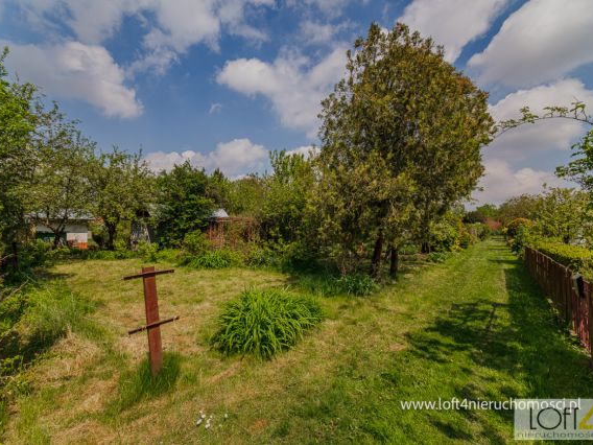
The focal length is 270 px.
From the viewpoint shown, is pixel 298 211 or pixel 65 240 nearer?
pixel 298 211

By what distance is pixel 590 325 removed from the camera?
4476mm

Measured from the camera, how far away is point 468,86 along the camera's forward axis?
14.9 metres

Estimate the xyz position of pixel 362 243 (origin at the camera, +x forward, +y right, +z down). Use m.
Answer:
(9.59, 2.29, 0.74)

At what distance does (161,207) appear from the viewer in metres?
18.3

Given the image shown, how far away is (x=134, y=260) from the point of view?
1596 centimetres

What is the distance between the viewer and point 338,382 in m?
3.99

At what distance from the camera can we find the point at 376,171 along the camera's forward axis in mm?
8355

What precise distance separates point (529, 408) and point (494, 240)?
3982cm

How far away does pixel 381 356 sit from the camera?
15.7 feet

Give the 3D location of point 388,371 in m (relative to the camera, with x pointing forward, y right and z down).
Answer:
(4.30, 1.43, 2.32)

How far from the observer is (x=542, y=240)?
544 inches

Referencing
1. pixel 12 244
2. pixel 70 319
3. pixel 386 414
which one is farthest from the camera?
pixel 12 244

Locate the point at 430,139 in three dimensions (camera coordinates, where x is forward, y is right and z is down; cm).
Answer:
(869, 419, -260)

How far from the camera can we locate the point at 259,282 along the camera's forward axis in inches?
403

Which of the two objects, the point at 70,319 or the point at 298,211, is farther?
the point at 298,211

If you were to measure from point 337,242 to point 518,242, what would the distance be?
619 inches

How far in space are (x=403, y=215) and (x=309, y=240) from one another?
11.3 feet

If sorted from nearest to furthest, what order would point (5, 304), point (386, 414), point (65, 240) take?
point (386, 414) < point (5, 304) < point (65, 240)

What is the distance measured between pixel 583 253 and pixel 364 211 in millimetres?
6392

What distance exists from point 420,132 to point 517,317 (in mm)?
5662

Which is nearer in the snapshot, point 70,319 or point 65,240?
point 70,319

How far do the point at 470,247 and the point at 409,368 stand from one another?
23.2 metres
